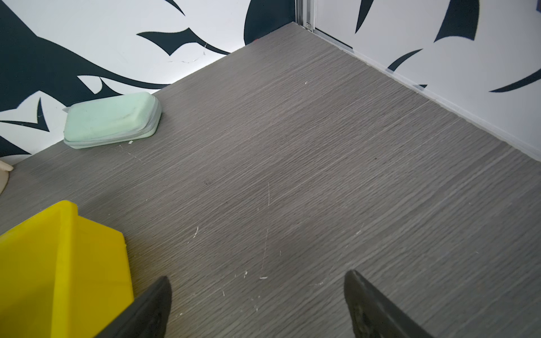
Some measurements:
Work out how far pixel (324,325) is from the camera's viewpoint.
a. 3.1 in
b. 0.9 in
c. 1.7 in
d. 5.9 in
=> d
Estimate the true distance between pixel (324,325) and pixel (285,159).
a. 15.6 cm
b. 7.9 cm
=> a
